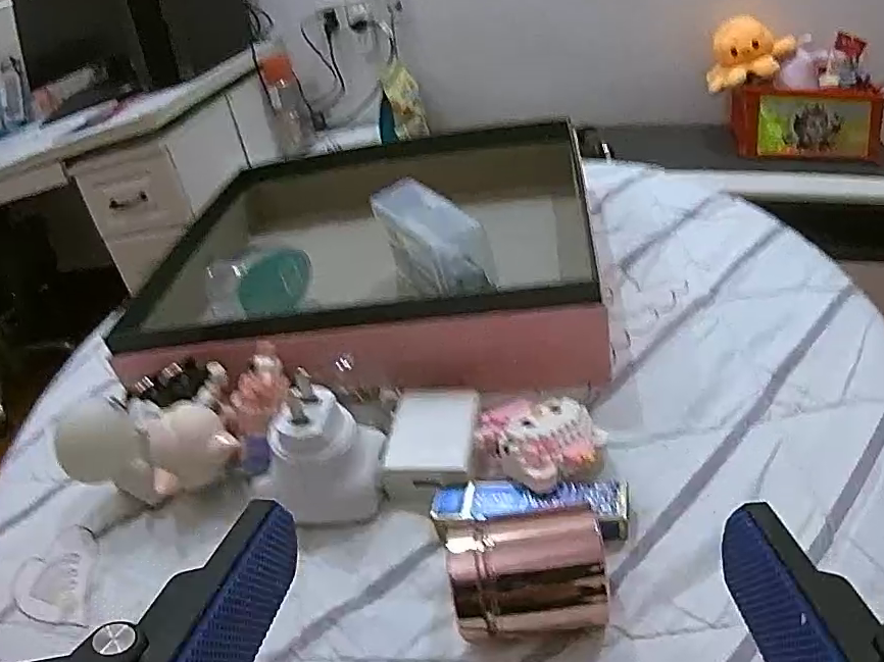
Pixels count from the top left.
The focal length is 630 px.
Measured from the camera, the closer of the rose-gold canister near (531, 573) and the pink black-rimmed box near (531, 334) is the rose-gold canister.
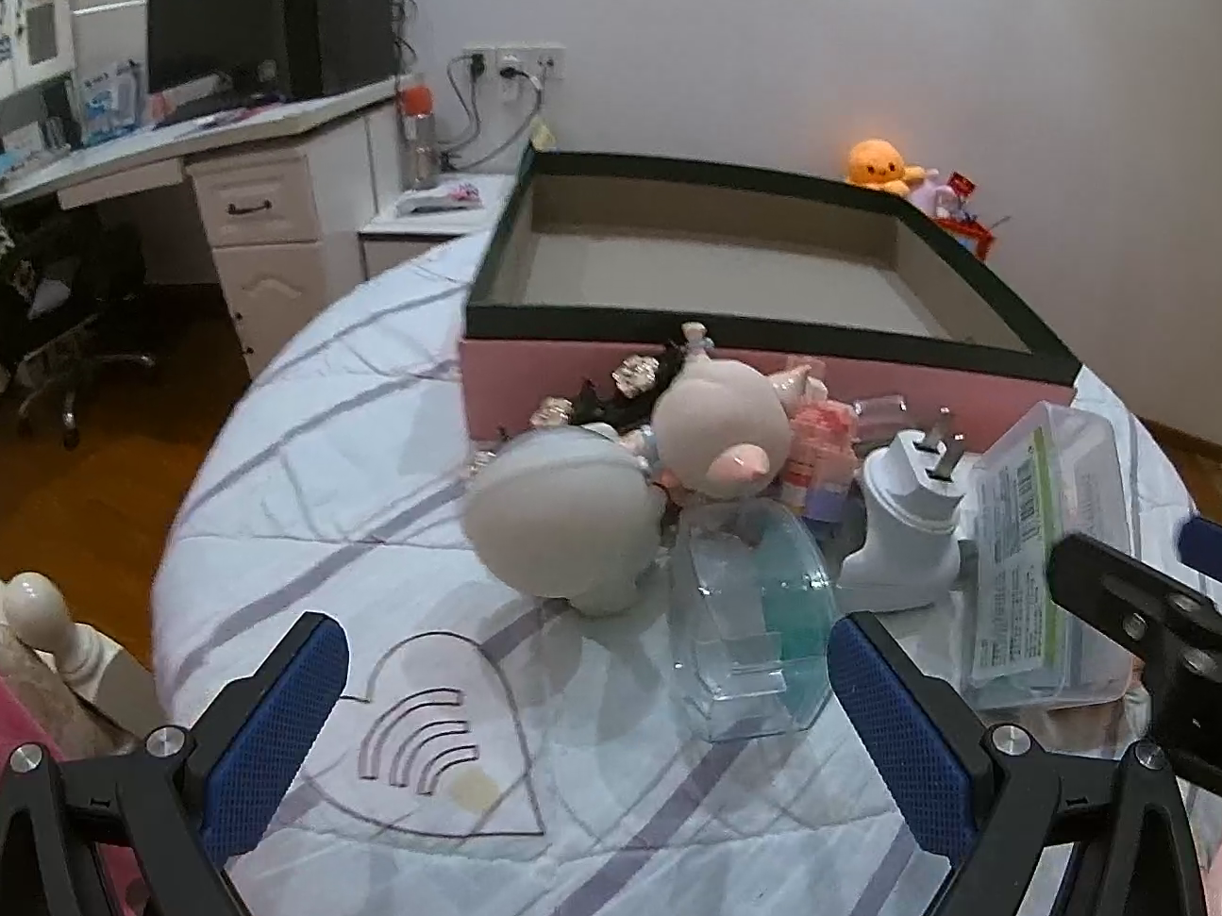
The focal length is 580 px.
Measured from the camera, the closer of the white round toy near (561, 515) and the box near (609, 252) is the white round toy.
